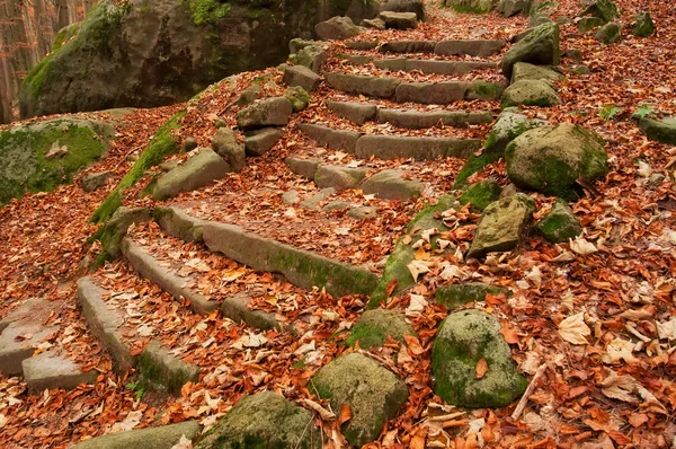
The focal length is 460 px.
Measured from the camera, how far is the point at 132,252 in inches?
214

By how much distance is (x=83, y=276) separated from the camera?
18.7ft

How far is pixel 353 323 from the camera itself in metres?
3.42

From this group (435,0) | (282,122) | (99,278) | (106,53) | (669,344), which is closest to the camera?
(669,344)

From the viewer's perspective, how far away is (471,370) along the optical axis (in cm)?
250

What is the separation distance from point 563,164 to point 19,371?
214 inches

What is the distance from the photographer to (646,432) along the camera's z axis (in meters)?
2.11

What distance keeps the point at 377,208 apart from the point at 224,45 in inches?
291

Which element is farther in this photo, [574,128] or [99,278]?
[99,278]

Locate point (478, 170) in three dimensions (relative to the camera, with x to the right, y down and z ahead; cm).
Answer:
(136, -52, 445)

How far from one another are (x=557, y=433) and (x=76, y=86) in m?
11.7

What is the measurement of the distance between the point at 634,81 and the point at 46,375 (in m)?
7.25

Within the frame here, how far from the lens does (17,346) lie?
4676 millimetres

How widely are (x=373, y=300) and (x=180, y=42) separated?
921 cm

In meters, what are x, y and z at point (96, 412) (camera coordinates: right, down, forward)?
(-1.96, 1.52, 3.73)

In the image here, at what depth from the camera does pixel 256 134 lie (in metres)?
6.86

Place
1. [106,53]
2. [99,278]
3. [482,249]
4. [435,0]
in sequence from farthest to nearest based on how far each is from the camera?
[435,0], [106,53], [99,278], [482,249]

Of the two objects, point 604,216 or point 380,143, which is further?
point 380,143

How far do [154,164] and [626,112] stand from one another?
623cm

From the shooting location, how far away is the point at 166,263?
502 centimetres

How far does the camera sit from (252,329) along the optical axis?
150 inches

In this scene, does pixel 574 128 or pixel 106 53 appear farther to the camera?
pixel 106 53

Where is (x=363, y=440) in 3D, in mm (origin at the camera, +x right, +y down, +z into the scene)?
(135, 1152, 2451)
